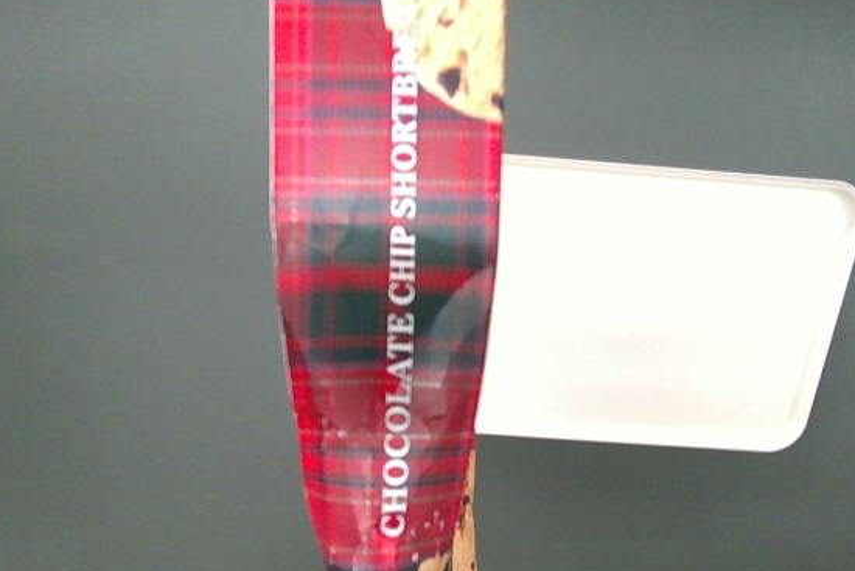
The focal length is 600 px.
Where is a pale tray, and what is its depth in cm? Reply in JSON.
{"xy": [669, 305], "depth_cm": 55.7}
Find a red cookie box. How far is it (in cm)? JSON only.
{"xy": [389, 305], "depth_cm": 9.3}
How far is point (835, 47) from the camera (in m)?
0.486
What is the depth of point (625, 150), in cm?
51.3
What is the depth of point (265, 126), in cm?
50.8
